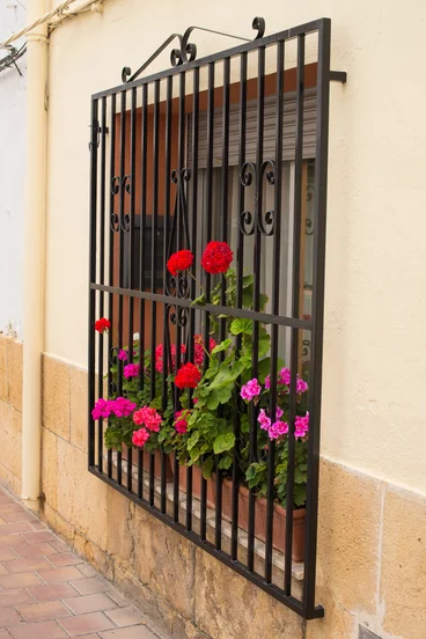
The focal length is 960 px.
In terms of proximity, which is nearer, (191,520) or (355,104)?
(355,104)

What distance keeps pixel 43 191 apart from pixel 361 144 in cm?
306

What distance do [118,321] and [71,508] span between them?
140 cm

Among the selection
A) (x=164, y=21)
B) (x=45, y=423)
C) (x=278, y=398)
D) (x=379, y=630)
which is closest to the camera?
(x=379, y=630)

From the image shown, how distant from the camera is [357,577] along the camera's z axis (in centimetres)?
300

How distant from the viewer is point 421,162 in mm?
2688

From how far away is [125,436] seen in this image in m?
4.35

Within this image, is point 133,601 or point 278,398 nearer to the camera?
point 278,398

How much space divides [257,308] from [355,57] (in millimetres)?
921

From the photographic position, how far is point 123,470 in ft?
15.0

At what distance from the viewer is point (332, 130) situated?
3070 millimetres

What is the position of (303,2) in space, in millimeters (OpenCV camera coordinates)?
(308, -1072, 3240)

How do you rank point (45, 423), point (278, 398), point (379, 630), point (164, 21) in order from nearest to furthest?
point (379, 630), point (278, 398), point (164, 21), point (45, 423)

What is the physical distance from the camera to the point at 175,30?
13.5 ft

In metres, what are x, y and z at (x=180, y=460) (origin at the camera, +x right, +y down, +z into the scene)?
(-0.13, 0.56, 3.80)

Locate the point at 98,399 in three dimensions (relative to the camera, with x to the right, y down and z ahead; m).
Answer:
(-0.53, 0.37, 4.48)

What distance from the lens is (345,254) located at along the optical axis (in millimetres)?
3030

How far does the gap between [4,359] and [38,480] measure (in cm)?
98

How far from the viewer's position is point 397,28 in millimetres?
2782

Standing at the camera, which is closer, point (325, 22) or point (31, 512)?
point (325, 22)

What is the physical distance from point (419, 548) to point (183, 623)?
1.67 meters

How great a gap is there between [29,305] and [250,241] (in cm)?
188

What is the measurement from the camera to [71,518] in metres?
5.38
